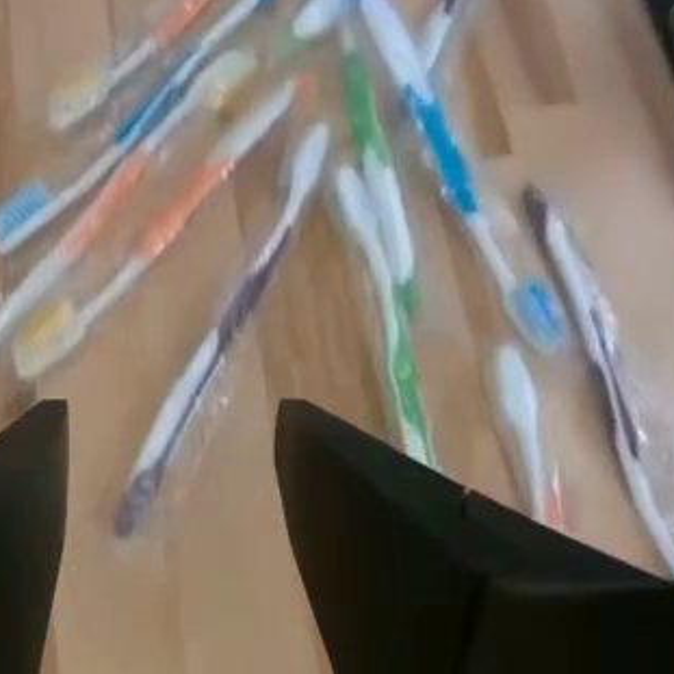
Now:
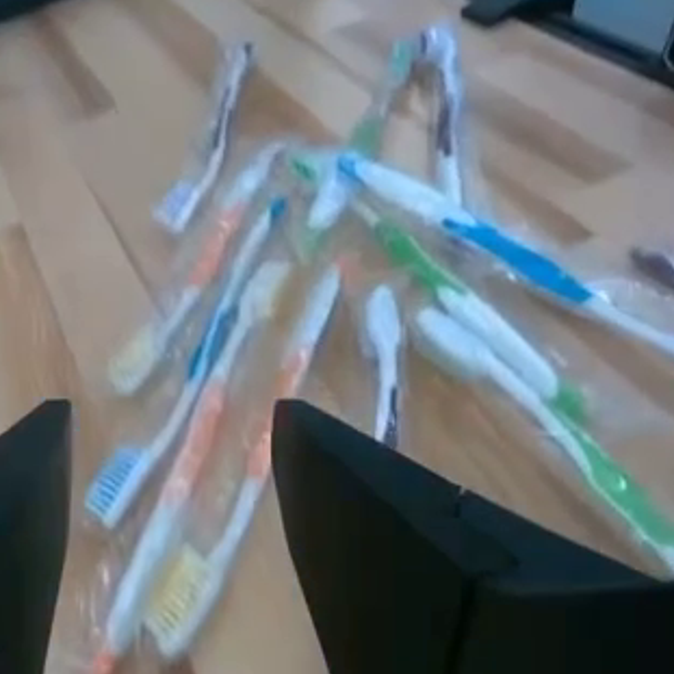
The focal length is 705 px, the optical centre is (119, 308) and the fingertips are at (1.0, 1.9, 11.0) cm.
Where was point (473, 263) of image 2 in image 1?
[407, 136]
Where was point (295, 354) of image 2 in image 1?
[222, 158]
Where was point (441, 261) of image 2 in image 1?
[382, 120]
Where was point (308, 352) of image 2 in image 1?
[234, 160]
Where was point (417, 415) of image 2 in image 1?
[295, 256]
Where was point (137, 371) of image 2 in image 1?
[74, 110]
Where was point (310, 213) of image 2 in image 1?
[299, 15]
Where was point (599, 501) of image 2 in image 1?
[386, 379]
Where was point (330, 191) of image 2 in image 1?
[327, 0]
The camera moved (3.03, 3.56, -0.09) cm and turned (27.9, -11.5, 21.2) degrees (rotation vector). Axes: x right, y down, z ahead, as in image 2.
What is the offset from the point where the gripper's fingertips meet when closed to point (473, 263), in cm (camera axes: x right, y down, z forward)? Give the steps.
Same point in image 1: (407, 136)
Lens distortion: small
Corrected for the turn = (407, 136) rotated by (-27.9, 11.5, -21.2) degrees = (548, 351)
Disparity in y = 351 − 263 = 88 px
Pixels from centre = 351 − 308 = 43 px
Depth = (focal length × move down − pixels from centre × move ahead) ÷ disparity = (705 × 3.56 − 43 × (-0.09)) ÷ 88 = (2509.8 − (-3.87)) ÷ 88 = 2513.67 ÷ 88 = 28.6 cm
Right of the camera = (x − centre x) × depth ÷ focal length = (473 − 119) × 28.6 ÷ 705 = 14.4 cm
Down from the camera = (y − centre y) × depth ÷ focal length = (263 − 308) × 28.6 ÷ 705 = -1.8 cm
From the fingertips = (right, down, depth) − fingertips = (14.4, -1.8, 28.6) − (1.0, 1.9, 11.0) = (13.4, -3.7, 17.6) cm
If I closed now, would that point be between the fingertips? no
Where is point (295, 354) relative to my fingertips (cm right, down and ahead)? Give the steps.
Same point in image 1: (222, 158)
Lens distortion: small
Corrected for the turn = (222, 158) rotated by (-27.9, 11.5, -21.2) degrees = (373, 446)
Disparity in y = 446 − 354 = 92 px
Pixels from centre = 446 − 308 = 138 px
Depth = (focal length × move down − pixels from centre × move ahead) ÷ disparity = (705 × 3.56 − 138 × (-0.09)) ÷ 92 = (2509.8 − (-12.42)) ÷ 92 = 2522.22 ÷ 92 = 27.4 cm
Right of the camera = (x − centre x) × depth ÷ focal length = (295 − 119) × 27.4 ÷ 705 = 6.8 cm
Down from the camera = (y − centre y) × depth ÷ focal length = (354 − 308) × 27.4 ÷ 705 = 1.8 cm
From the fingertips = (right, down, depth) − fingertips = (6.8, 1.8, 27.4) − (1.0, 1.9, 11.0) = (5.8, -0.1, 16.4) cm
If I closed now, would that point be between the fingertips? no
